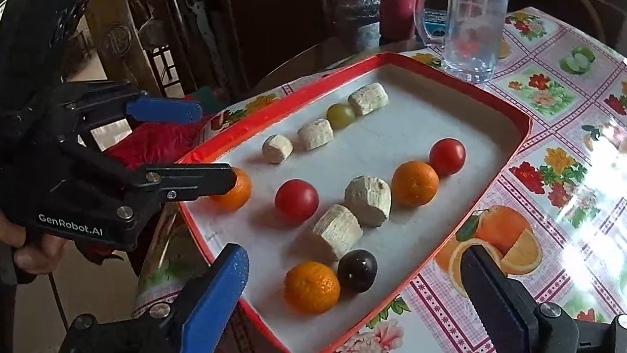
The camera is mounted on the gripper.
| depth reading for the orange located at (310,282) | 16.5 cm. |
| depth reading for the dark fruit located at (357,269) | 17.6 cm. |
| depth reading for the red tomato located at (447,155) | 24.5 cm. |
